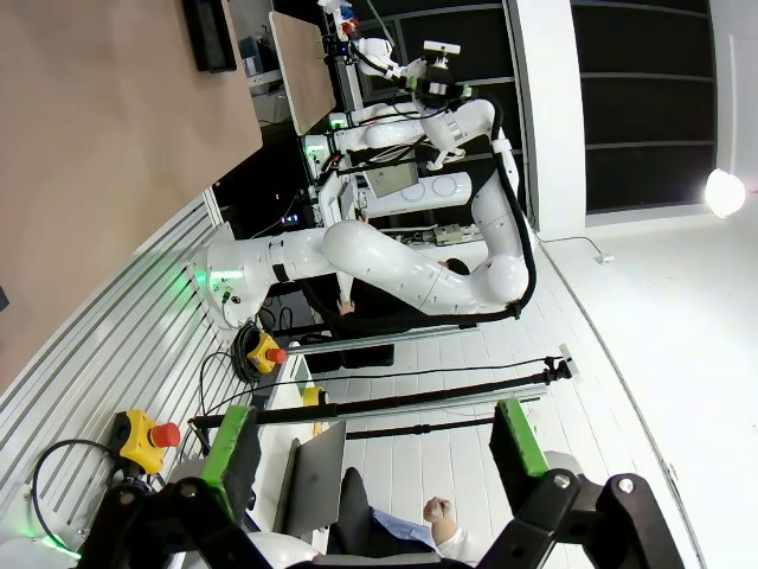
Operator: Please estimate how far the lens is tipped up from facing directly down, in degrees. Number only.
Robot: 82
